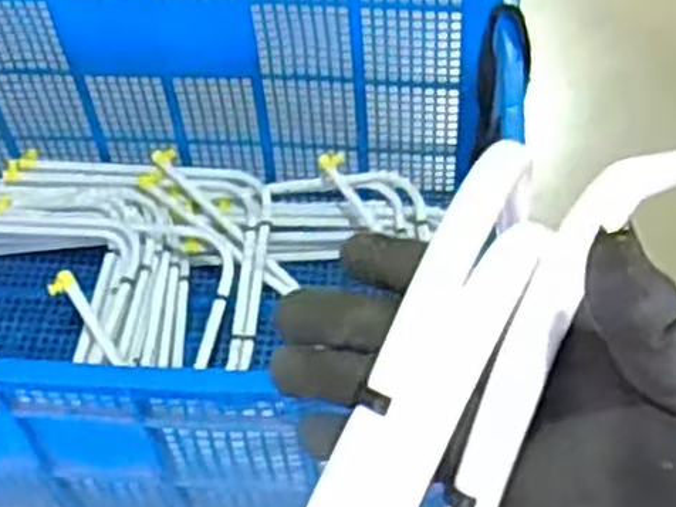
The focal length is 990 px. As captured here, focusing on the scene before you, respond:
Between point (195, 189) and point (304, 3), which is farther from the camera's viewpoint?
point (195, 189)

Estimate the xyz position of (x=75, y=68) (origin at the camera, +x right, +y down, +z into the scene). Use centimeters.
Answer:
(-42.7, -30.1, 160.4)

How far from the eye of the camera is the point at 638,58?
2.32 metres

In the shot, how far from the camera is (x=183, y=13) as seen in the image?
148.4cm

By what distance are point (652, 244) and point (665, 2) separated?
658mm

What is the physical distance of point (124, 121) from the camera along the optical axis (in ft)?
5.53

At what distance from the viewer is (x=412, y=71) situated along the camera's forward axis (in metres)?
1.54

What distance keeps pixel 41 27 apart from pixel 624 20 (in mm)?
1378

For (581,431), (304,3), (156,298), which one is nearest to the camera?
(581,431)

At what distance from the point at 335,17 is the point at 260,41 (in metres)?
0.13

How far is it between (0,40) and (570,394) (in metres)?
1.44

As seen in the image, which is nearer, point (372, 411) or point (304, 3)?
point (372, 411)

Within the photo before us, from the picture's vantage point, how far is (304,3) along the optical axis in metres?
1.45

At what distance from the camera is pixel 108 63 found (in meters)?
1.60

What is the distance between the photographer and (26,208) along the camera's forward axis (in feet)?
5.36

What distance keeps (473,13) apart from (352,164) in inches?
15.54

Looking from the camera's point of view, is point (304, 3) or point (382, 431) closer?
point (382, 431)

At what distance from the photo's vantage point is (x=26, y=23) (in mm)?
1537

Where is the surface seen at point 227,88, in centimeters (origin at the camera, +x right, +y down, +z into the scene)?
(-18.1, -27.2, 162.3)

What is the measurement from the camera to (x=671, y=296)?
0.887 ft

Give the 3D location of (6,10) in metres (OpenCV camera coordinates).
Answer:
(-0.513, -0.376, 1.520)

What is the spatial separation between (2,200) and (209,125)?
1.201 feet

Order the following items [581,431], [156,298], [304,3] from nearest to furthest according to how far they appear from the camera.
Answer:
[581,431], [304,3], [156,298]
